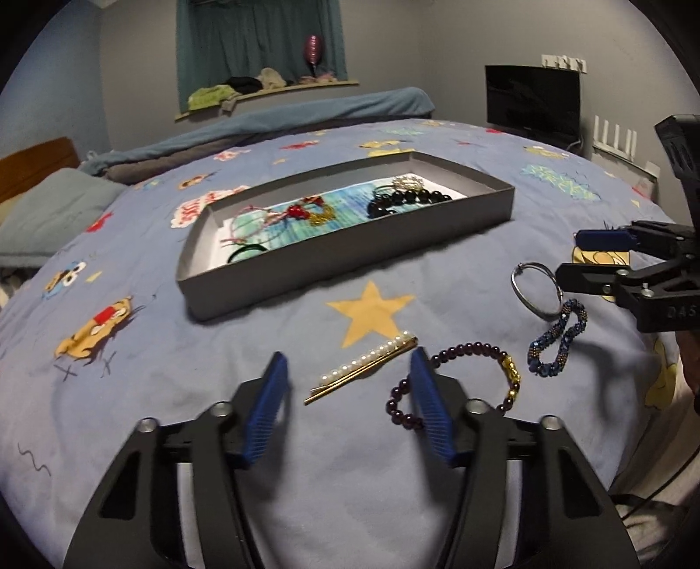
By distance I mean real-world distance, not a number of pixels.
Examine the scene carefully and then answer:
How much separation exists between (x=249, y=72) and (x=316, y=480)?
3.07 meters

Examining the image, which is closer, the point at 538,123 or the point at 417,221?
the point at 417,221

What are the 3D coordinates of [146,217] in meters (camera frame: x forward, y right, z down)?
(0.415, -0.410, -0.144)

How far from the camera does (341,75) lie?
1.87 meters

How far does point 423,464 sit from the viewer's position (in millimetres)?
100

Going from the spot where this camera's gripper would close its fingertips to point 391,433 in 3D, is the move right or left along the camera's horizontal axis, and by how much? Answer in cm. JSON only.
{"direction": "right", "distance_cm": 2.0}

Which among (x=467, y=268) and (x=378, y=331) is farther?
(x=467, y=268)

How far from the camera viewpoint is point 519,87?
104.6 centimetres

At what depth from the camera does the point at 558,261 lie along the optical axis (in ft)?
0.57

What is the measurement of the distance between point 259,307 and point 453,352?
0.408 feet

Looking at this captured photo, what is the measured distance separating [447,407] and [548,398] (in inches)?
3.45

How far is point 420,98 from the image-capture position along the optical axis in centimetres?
111.1

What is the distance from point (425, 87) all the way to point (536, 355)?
2852mm

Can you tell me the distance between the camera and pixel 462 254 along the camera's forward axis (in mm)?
192

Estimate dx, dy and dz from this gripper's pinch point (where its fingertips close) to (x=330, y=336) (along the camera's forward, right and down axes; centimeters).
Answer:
(2.0, -1.1, -0.8)

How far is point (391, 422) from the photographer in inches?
4.58

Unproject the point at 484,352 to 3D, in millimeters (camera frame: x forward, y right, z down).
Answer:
(138, 78, 36)

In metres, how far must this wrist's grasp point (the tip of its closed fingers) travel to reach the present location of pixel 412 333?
0.04

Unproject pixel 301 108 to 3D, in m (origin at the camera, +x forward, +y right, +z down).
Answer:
(1.050, -0.229, -0.849)

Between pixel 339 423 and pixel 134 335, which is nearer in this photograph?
pixel 339 423

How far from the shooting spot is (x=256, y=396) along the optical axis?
8.4 centimetres

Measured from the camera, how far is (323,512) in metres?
0.09

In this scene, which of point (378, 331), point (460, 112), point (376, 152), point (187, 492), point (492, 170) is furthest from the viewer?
point (460, 112)

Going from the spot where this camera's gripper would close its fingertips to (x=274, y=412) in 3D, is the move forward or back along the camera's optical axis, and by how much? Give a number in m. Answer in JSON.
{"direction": "back", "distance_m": 0.039}

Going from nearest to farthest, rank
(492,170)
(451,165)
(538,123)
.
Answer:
(451,165) → (492,170) → (538,123)

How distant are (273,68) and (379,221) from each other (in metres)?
3.00

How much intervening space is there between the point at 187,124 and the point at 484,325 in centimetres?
248.9
